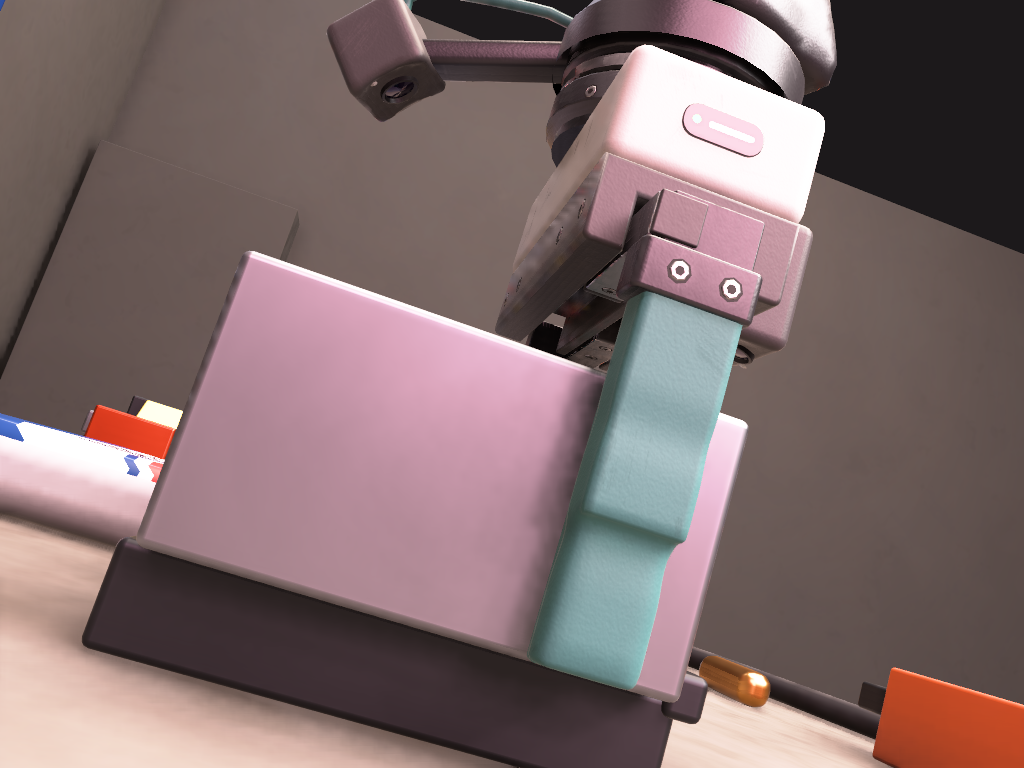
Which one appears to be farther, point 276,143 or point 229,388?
point 276,143

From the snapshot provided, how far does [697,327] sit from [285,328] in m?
0.08

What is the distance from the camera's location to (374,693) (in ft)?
0.60

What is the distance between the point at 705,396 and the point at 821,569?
2.06m

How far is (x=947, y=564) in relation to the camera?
7.012ft

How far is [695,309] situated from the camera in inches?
7.00

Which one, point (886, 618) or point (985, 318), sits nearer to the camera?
point (886, 618)

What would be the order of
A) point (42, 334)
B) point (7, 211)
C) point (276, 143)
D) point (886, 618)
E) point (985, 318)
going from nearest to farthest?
point (7, 211), point (42, 334), point (276, 143), point (886, 618), point (985, 318)

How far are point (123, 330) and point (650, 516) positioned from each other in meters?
1.77

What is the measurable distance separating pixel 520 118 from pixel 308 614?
2.00 metres

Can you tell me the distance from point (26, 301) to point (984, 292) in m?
2.15

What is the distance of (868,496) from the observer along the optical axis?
2.12m

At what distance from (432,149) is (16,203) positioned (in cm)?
84.0

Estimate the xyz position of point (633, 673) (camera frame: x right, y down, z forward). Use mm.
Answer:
(23, 54, 170)

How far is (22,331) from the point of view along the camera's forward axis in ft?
5.66

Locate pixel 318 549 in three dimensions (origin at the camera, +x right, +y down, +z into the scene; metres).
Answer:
(-0.037, 0.031, 0.173)

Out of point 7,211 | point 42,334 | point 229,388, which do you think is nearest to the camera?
point 229,388

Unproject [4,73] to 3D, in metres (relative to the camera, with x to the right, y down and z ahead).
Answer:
(-0.772, -0.472, 1.392)

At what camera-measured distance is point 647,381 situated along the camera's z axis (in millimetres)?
174

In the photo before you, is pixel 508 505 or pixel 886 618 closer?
pixel 508 505

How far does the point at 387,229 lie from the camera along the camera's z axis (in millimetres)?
1986

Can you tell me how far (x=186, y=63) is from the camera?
1949 millimetres

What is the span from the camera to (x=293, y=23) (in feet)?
6.58
